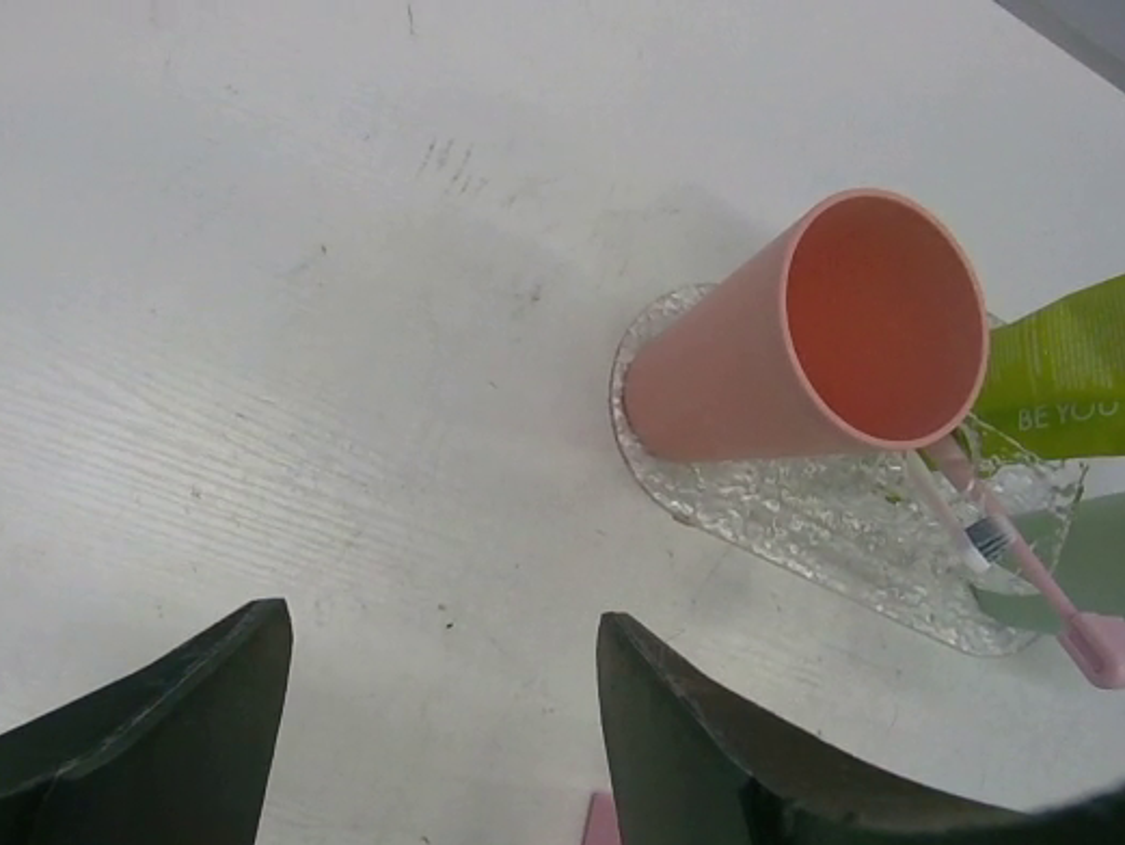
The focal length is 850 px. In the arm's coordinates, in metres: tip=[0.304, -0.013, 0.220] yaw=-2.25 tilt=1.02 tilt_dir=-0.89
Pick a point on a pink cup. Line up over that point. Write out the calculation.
Pink cup: pixel (841, 344)
Going straight down, the gripper lands at: (299, 617)
Offset right in the picture ~ 0.204 m
Offset up in the picture ~ 0.113 m
Picture right, in the arm's axes = (cos(yaw), sin(yaw)) = (cos(-2.25), sin(-2.25)) = (-0.628, -0.778)
Picture up, in the arm's axes = (-sin(yaw), cos(yaw)) = (0.778, -0.628)
Move = offset right * picture right + offset up * picture up = 0.204 * (-0.628, -0.778) + 0.113 * (0.778, -0.628) = (-0.040, -0.230) m
Goal = tip + move = (0.304, -0.013) + (-0.040, -0.230) = (0.264, -0.243) m
Length of the move = sqrt((-0.040)**2 + (-0.230)**2) = 0.233 m
Lined up before the move (within 0.02 m)? 0.233 >= 0.02, so no
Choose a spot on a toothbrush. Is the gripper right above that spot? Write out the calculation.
Toothbrush: pixel (1104, 647)
Going straight down, the gripper lands at: (299, 617)
Offset right in the picture ~ 0.270 m
Offset up in the picture ~ -0.007 m
Picture right, in the arm's axes = (cos(yaw), sin(yaw)) = (cos(-2.25), sin(-2.25)) = (-0.628, -0.778)
Picture up, in the arm's axes = (-sin(yaw), cos(yaw)) = (0.778, -0.628)
Move = offset right * picture right + offset up * picture up = 0.270 * (-0.628, -0.778) + (-0.007) * (0.778, -0.628) = (-0.175, -0.206) m
Goal = tip + move = (0.304, -0.013) + (-0.175, -0.206) = (0.129, -0.219) m
Length of the move = sqrt((-0.175)**2 + (-0.206)**2) = 0.270 m
Lined up (within 0.02 m)? 0.270 >= 0.02, so no
